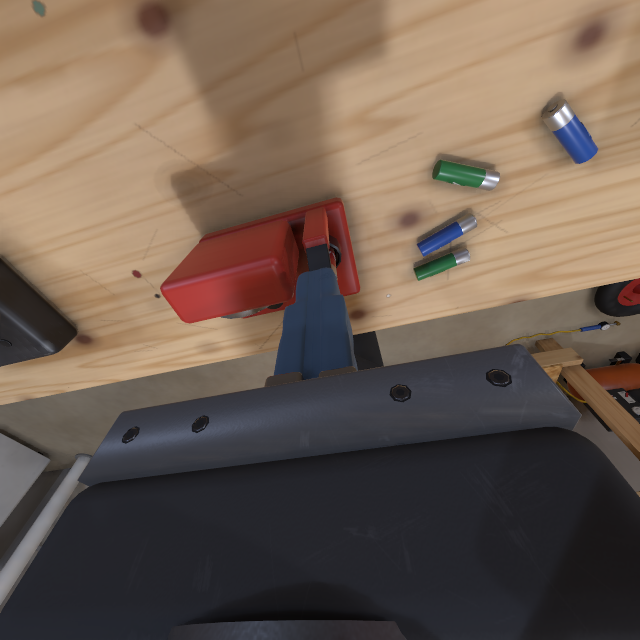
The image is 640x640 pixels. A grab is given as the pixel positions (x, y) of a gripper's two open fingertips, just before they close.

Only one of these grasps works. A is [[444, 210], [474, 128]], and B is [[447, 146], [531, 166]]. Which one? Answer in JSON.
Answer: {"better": "A", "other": "slips"}

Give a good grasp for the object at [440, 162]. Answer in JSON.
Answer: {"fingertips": [[453, 198], [475, 147]]}

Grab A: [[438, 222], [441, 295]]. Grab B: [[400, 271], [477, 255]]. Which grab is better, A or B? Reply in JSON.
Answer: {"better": "B", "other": "blocked"}

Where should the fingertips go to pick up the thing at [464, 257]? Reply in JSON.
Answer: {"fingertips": [[406, 288], [478, 232]]}

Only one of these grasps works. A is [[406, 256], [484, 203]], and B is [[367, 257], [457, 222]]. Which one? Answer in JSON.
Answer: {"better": "A", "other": "finger_hits_object"}

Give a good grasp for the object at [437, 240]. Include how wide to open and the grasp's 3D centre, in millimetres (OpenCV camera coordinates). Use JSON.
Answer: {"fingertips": [[400, 251], [490, 212]], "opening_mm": 81, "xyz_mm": [112, -79, 245]}

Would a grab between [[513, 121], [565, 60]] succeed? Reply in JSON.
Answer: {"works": false, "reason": "misses"}

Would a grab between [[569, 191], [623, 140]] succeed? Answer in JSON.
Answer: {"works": false, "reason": "misses"}

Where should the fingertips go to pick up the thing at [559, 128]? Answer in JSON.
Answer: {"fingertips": [[541, 156], [593, 105]]}

